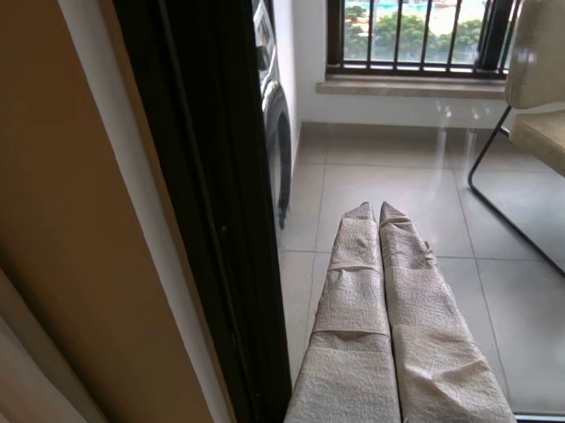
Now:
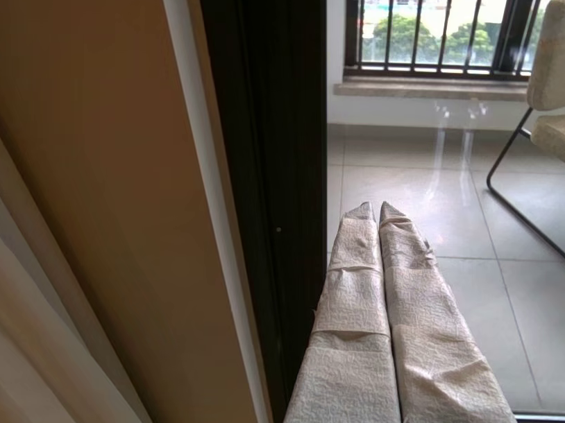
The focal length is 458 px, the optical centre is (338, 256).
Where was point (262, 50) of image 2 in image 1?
[187, 46]
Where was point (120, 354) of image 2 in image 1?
[65, 351]
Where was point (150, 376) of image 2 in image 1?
[98, 374]
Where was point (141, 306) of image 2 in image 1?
[78, 303]
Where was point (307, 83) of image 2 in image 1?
[237, 79]
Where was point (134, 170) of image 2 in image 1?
[51, 166]
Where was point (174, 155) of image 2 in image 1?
[89, 151]
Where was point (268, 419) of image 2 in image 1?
[228, 415]
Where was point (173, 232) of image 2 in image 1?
[100, 229]
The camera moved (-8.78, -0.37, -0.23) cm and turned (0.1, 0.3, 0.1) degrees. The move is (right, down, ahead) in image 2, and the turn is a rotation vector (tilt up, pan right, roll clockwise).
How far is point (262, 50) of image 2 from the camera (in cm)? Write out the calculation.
In image 1: (187, 46)
Lens distortion: small
With the camera's turn undone = (187, 46) rotated by (-0.1, -0.3, -0.1) degrees = (184, 47)
Disparity in x = 184 - 262 = -78 px
Pixels from centre = 184 - 338 = -154 px
Depth = (focal length * move right - pixels from centre * move ahead) / disparity = (458 * (-8.78) - (-154) * (-0.23)) / (-78) = (-4021.24 - 35.42) / (-78) = -4056.66 / (-78) = 52.0 cm
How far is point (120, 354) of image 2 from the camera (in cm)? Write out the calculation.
In image 1: (65, 351)
Lens distortion: small
With the camera's turn undone = (65, 351) rotated by (-0.1, -0.3, -0.1) degrees = (62, 353)
Disparity in x = 62 - 120 = -58 px
Pixels from centre = 62 - 338 = -276 px
Depth = (focal length * move right - pixels from centre * move ahead) / disparity = (458 * (-8.78) - (-276) * (-0.23)) / (-58) = (-4021.24 - 63.48) / (-58) = -4084.72 / (-58) = 70.4 cm
